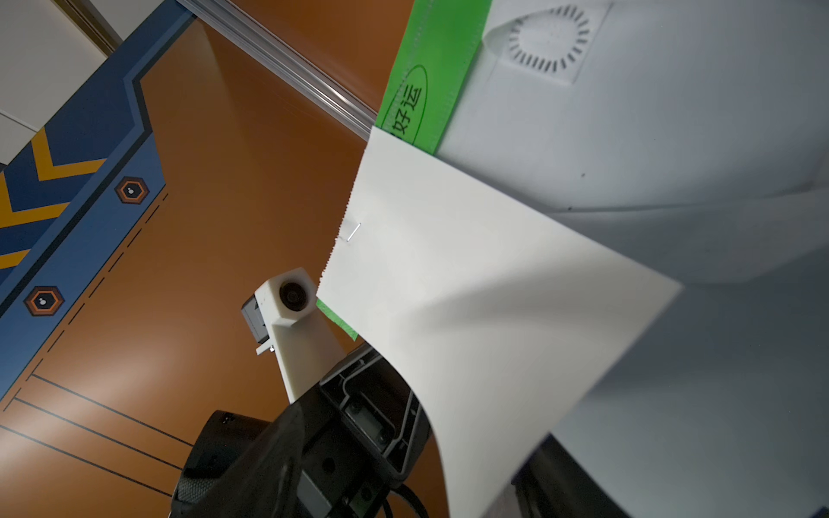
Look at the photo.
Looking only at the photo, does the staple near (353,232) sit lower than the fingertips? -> No.
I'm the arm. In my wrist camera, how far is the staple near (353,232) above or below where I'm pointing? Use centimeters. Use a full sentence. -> The vertical component of the staple near (353,232)'s offset from the gripper axis, in the wrist image, is 3.3 cm up.
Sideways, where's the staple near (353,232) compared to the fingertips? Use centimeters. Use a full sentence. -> The lateral shift required before the jaws line up with the staple near (353,232) is 2.6 cm to the left.
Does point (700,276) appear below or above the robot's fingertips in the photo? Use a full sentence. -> In the photo, point (700,276) is above the robot's fingertips.
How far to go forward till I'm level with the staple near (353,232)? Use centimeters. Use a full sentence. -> Moving straight along its axis, the tool tip reaches the level of the staple near (353,232) after 6.8 cm.
